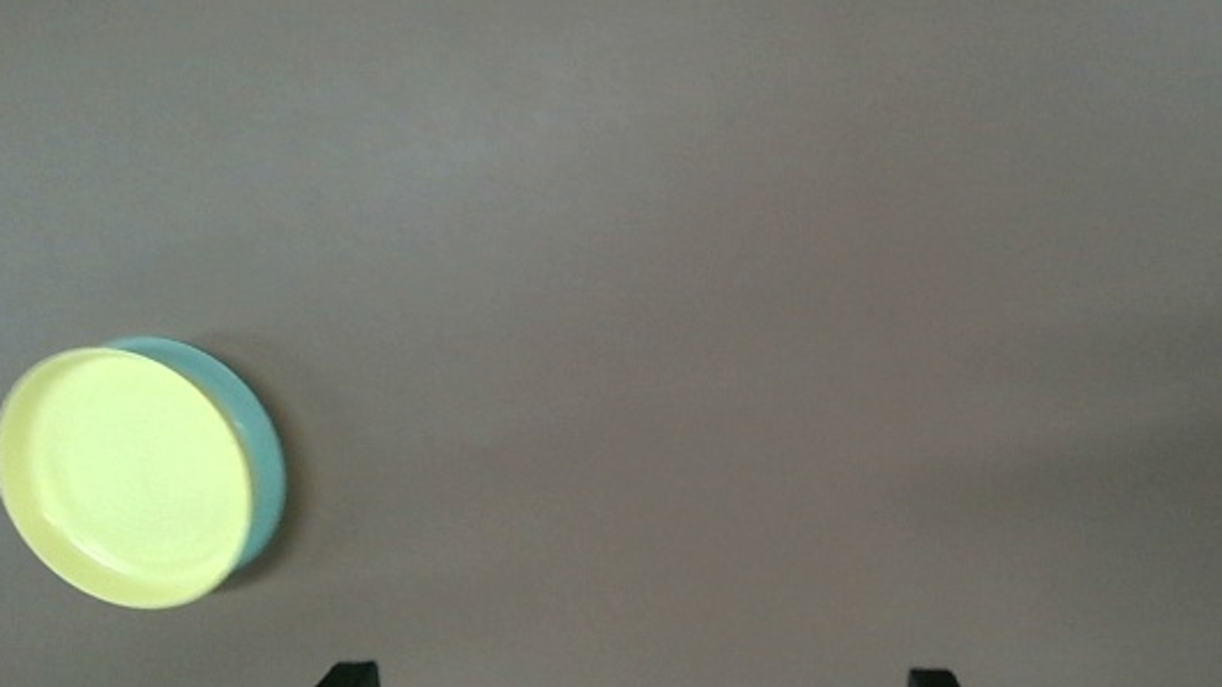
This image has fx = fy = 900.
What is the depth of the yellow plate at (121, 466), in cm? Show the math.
True size ≈ 18.9 cm
Edge pixels: (23, 377), (224, 578)
Apparent size = √((224 − 23)² + (578 − 377)²) = 284 px
Depth = focal length × true size ÷ apparent size = 900 × 18.9 ÷ 284 = 59.9 cm
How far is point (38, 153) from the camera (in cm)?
60.4
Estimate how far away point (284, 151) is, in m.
0.582
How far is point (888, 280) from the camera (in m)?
0.550
